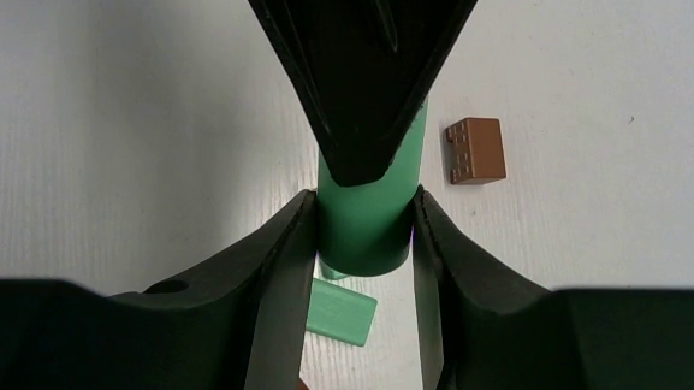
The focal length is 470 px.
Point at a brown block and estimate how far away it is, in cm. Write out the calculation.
Pixel: (476, 160)
Edges: (472, 117), (478, 183)
Size in pixels = √((478 − 472)² + (183 − 117)²) = 66 px
True size ≈ 4.7 cm
Distance from the camera = focal length × true size / size in pixels = 470 × 4.7 / 66 = 33.5 cm
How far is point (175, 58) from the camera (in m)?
0.30
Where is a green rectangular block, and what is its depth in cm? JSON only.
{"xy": [340, 314], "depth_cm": 28.8}
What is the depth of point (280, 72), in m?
0.32
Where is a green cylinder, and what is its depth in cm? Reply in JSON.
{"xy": [365, 220], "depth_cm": 12.9}
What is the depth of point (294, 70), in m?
0.11
